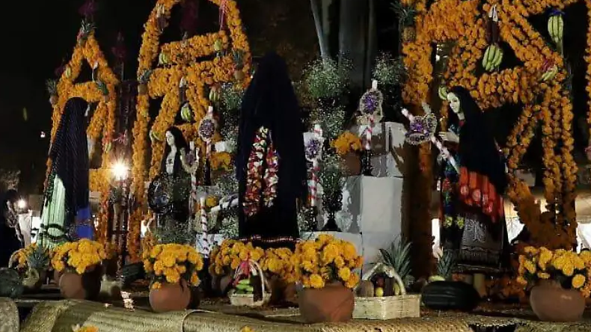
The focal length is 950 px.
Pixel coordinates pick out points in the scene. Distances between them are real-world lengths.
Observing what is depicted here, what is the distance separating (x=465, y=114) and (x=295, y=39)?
29.4ft

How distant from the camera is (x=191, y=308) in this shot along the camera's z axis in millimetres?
6374

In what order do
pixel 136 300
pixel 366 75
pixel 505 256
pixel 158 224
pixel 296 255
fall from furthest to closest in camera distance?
pixel 158 224 → pixel 366 75 → pixel 505 256 → pixel 136 300 → pixel 296 255

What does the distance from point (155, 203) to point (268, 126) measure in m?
5.97

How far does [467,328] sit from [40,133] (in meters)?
22.7

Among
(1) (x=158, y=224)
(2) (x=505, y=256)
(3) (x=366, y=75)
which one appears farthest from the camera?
(1) (x=158, y=224)

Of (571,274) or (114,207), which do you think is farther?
(114,207)

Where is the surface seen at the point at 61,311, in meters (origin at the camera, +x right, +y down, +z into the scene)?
(-1.70, 1.05, 6.92)

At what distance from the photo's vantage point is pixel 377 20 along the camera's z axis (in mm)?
13251

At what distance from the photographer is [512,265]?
1002cm

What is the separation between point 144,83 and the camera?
54.7 ft

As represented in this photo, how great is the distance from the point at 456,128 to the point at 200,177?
4941mm

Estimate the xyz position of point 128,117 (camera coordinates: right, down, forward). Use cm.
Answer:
(-310, -91, 1745)

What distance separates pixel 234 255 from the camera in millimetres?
7480

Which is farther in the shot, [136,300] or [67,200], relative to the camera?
[67,200]

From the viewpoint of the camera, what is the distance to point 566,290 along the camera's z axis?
6.04 metres

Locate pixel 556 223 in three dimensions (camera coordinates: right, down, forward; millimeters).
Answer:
(2935, 638, 11106)

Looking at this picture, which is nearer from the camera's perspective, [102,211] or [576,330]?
[576,330]

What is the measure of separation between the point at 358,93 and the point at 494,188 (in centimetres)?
317

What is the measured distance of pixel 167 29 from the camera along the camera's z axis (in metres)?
18.7

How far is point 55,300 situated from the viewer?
753 cm

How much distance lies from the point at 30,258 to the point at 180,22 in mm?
8308

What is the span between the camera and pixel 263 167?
9.99m
